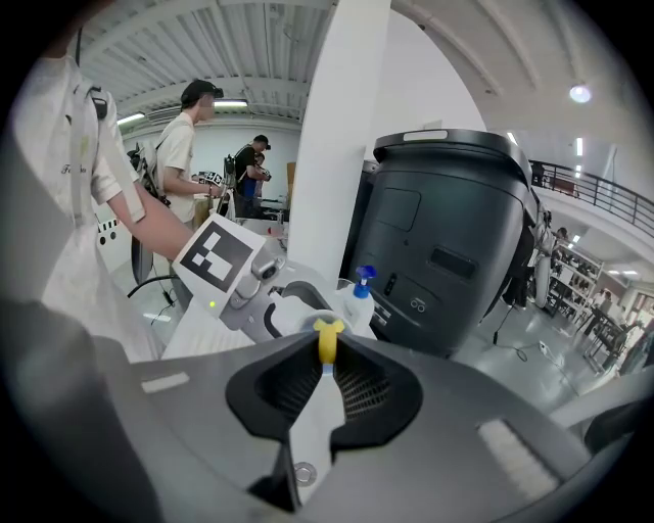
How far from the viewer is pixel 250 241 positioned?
149 millimetres

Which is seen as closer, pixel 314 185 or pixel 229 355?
pixel 229 355

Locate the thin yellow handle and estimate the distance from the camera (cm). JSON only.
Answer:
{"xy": [328, 343], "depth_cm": 9.4}

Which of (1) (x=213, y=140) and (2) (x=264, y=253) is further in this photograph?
(1) (x=213, y=140)

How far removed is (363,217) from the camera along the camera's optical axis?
0.698 m

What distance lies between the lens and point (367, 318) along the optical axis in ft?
0.885

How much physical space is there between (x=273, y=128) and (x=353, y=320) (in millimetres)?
3750

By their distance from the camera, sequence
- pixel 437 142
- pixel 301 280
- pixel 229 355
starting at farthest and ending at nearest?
1. pixel 437 142
2. pixel 301 280
3. pixel 229 355

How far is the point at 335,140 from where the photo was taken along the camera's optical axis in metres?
0.461

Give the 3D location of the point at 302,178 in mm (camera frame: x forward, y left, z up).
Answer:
(492, 94, 266)

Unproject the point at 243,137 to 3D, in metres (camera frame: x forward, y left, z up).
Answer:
(2.463, 1.786, 2.446)

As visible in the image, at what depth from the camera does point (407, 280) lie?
447 millimetres

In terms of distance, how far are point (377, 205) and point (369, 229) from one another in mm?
96

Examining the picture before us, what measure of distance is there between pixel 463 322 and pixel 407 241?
0.287m

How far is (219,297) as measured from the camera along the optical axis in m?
0.121

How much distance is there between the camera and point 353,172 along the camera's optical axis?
1.731 ft

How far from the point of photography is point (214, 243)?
0.125m

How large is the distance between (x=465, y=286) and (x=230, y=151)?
3.956m
